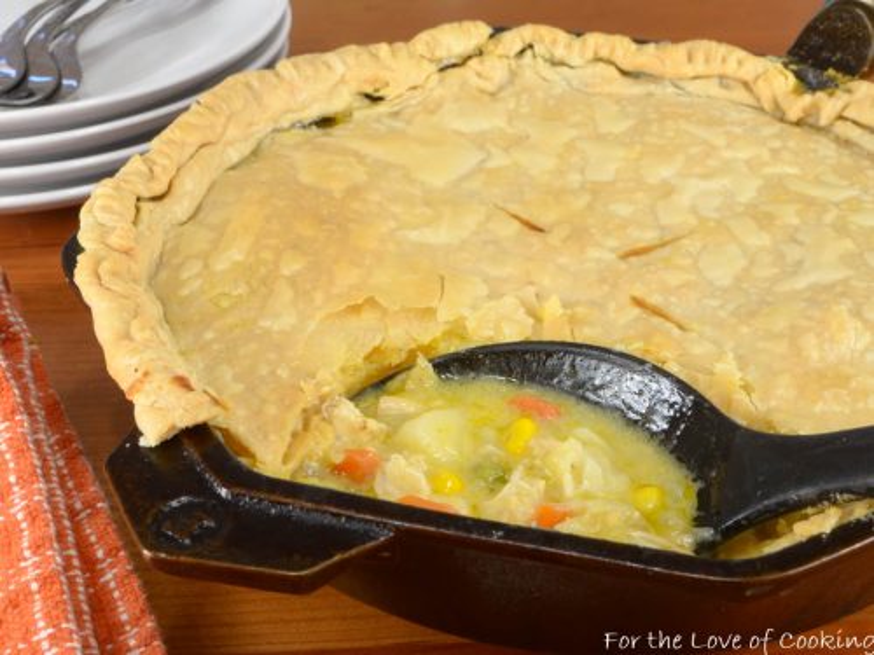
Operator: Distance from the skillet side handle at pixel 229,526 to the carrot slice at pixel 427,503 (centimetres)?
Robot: 5.8 centimetres.
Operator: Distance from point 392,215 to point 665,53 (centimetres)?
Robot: 13.3 centimetres.
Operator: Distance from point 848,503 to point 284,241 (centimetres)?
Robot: 18.4 centimetres.
